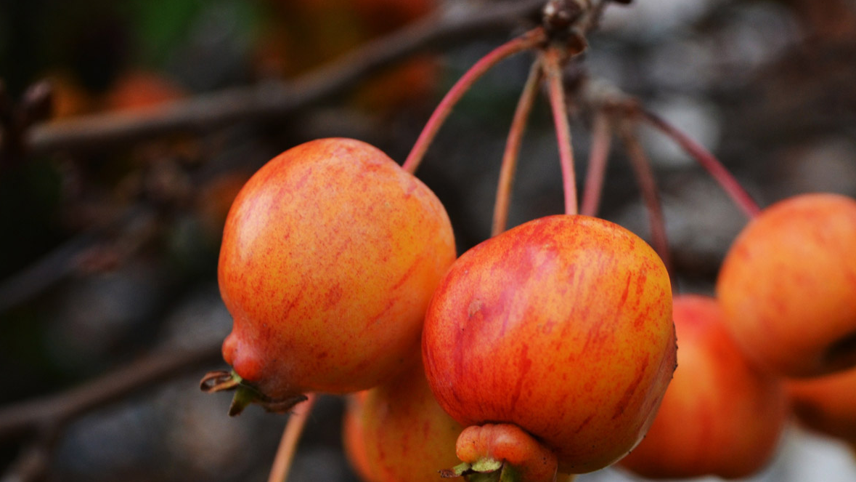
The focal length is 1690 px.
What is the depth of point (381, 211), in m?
0.161
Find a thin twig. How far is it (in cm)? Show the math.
Pixel: (513, 150)
Endpoints: (494, 235), (536, 59)
Apparent size = √((536 - 494)² + (235 - 59)²) = 181 px
Real size ≈ 1.9 cm
Distance from the camera = focal length · real size / apparent size = 1690 · 1.9 / 181 = 17.7 cm
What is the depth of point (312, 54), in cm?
39.4
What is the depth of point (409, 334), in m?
0.163
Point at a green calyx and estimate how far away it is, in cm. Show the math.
Pixel: (245, 393)
Endpoints: (201, 381), (304, 400)
Apparent size = √((304 - 201)² + (400 - 381)²) = 105 px
Real size ≈ 1.0 cm
Distance from the camera = focal length · real size / apparent size = 1690 · 1.0 / 105 = 16.1 cm
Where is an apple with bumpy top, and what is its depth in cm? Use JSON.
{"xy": [549, 350], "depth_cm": 15.4}
